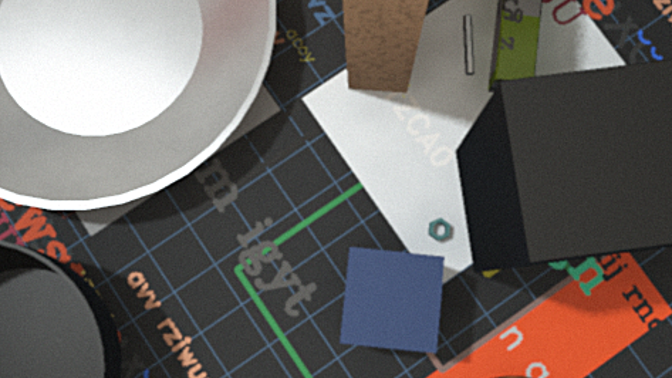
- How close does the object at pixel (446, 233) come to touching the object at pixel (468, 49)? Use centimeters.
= 7.3
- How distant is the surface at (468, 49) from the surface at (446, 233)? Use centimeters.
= 9.3
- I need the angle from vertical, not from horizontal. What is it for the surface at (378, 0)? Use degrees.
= 0
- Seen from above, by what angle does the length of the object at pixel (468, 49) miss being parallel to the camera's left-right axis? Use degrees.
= 89
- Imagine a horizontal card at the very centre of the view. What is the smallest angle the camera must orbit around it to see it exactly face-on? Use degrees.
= 10
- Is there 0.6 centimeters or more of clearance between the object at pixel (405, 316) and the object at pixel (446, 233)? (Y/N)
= Y
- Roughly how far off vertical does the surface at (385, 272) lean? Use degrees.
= 90
